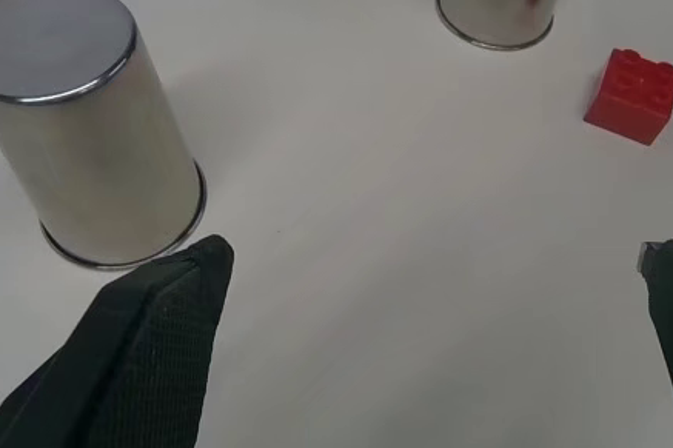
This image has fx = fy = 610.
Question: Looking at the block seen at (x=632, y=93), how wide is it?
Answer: Probably around 3.2cm.

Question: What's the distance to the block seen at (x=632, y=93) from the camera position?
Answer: About 25.8cm from the camera.

